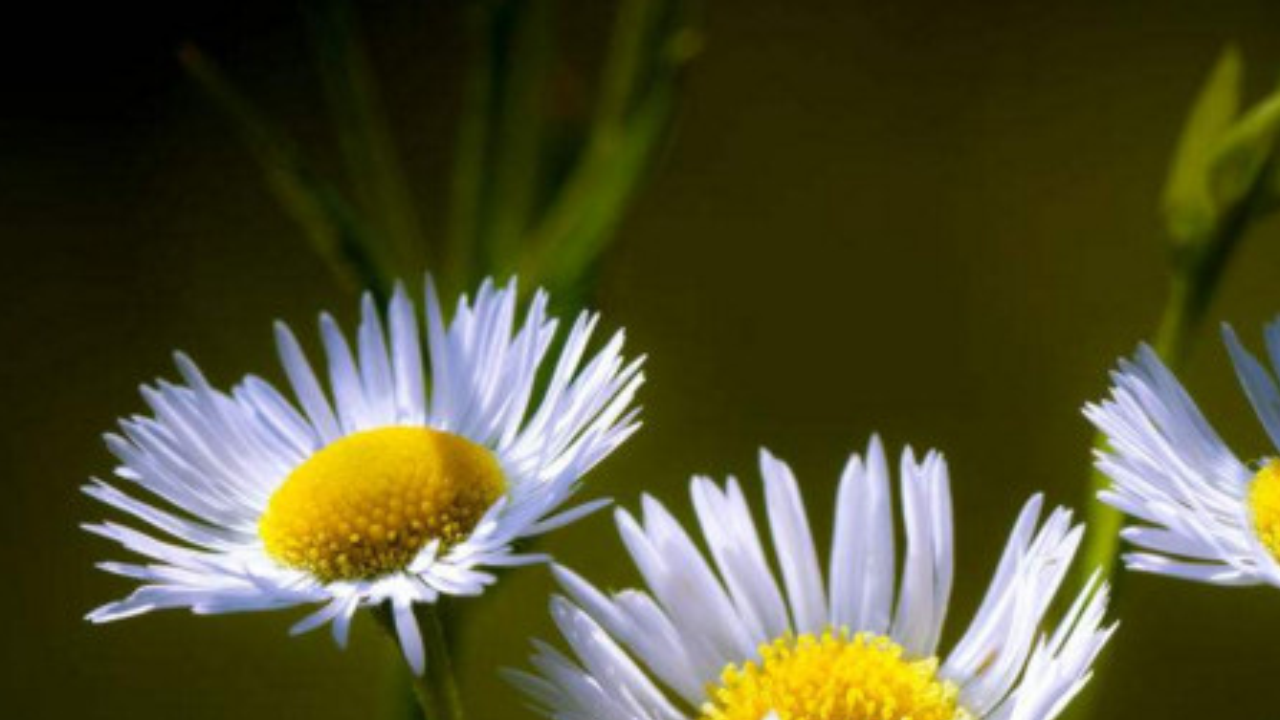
Can you tell how far the flower disc floret at x=836, y=712 is from the camera? Reply in plain English.
Answer: 86 millimeters or so.
Find the depth of the fleabane flower at x=813, y=658. Reply in plain English.
Answer: Maybe 89 millimeters.
How far away does the point at x=268, y=483 sit from the point where this was shot? Reply in plain English.
Answer: It's roughly 90 millimeters from the lens.
distance camera the point at x=420, y=405
Reply in plain English.
Answer: Somewhere near 90 millimeters.
Tell me the distance between the camera and the point at x=1255, y=190. Reply in plain English.
Answer: The point at x=1255, y=190 sits about 94 millimeters away.
